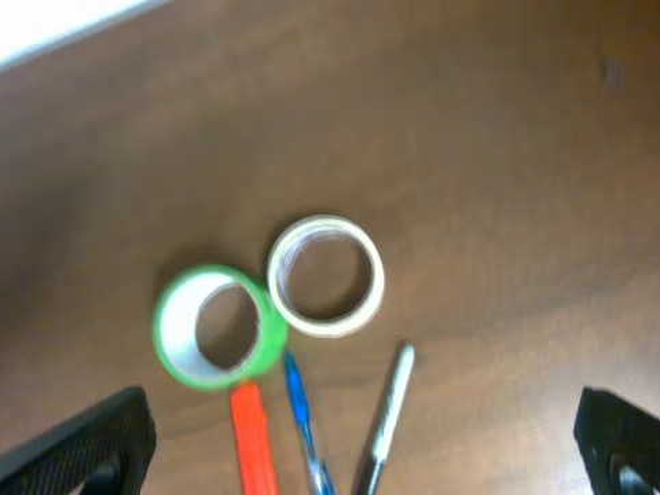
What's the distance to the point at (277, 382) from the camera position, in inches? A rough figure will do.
~15 in.

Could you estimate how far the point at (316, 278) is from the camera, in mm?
~379 mm.

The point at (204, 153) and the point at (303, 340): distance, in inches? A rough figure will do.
~8 in.

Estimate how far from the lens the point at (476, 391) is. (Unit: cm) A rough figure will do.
~34 cm.

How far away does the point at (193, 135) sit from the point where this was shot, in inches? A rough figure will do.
~17 in.

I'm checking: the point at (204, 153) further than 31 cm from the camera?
Yes.

